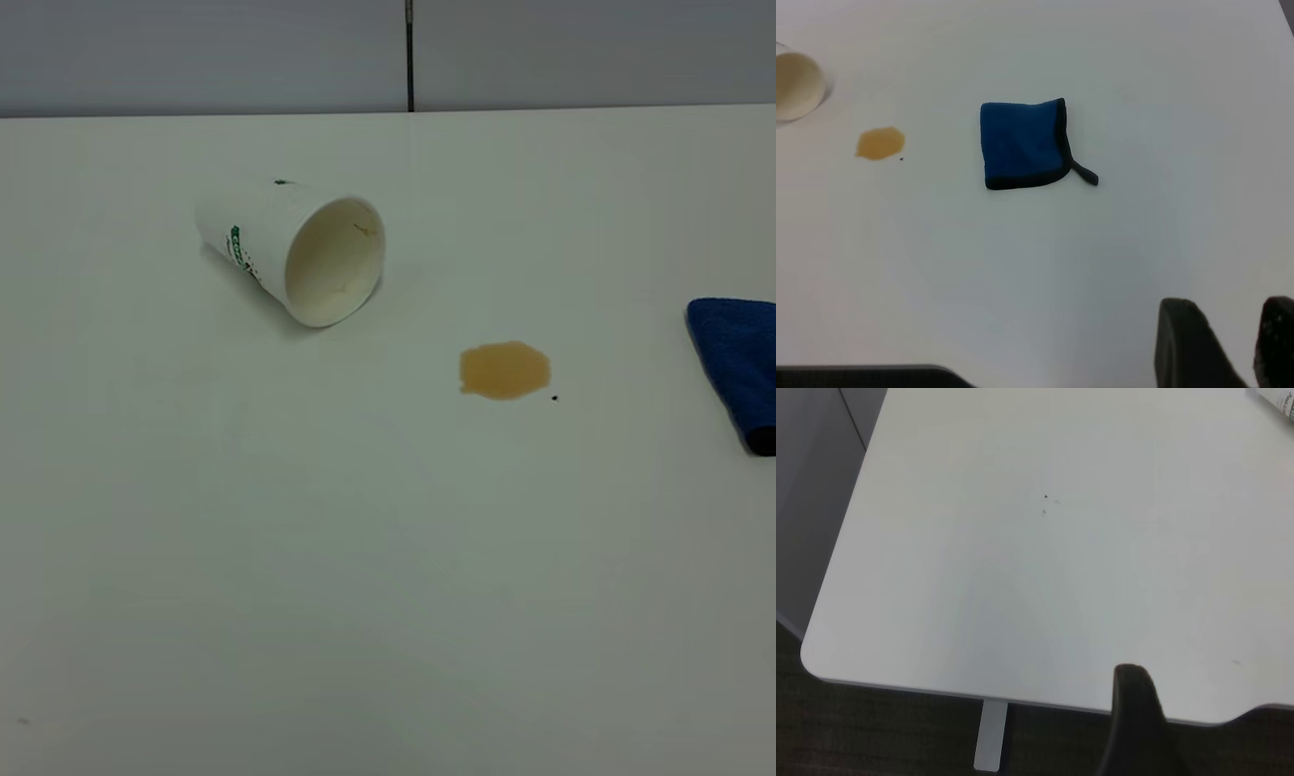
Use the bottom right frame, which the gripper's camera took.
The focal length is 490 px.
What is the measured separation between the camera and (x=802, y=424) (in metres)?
0.897

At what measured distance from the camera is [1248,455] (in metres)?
0.596

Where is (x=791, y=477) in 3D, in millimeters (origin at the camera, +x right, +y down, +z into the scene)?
(-449, -200, 904)

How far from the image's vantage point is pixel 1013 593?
515mm

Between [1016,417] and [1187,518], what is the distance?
0.807ft

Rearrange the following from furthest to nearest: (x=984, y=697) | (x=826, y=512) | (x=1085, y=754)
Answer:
(x=1085, y=754) → (x=826, y=512) → (x=984, y=697)

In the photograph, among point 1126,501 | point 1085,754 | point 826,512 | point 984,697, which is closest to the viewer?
point 984,697

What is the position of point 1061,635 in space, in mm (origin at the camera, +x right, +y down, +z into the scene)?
(22, 48, 495)

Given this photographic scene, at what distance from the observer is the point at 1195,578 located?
52.3 centimetres

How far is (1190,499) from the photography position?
56.8 cm

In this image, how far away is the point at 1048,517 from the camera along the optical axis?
1.828 feet

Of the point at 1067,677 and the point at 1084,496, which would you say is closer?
the point at 1067,677

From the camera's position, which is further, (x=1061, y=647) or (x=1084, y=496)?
(x=1084, y=496)

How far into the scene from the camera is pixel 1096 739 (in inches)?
53.32

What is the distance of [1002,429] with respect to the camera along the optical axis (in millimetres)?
614

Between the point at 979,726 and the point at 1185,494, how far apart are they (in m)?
1.000

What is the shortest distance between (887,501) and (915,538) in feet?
0.204

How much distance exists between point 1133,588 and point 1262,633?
0.435 feet

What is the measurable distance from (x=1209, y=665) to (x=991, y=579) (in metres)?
0.234

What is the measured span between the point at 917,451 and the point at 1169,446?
30.4cm

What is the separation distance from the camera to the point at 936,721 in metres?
1.384

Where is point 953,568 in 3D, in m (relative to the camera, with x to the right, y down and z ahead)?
(-0.093, -0.022, 0.529)
